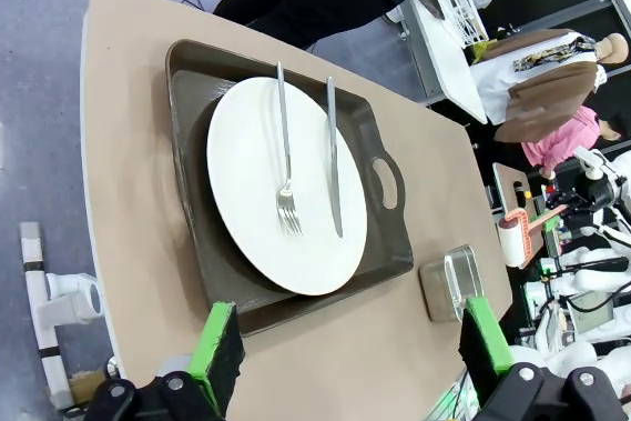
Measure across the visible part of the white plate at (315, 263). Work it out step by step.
Real size: about 24.9 cm
Opposite edges: (236, 85), (337, 287)
Apparent size = sqrt((337 - 236)^2 + (287 - 85)^2) = 226 px
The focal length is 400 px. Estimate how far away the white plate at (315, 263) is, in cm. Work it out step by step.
Distance = focal length * real size / apparent size = 400 * 24.9 / 226 = 44.1 cm
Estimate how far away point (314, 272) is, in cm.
43.3
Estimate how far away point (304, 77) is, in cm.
51.0
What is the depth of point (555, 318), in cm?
234.9
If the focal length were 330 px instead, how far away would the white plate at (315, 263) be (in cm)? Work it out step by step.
Distance = focal length * real size / apparent size = 330 * 24.9 / 226 = 36.4 cm
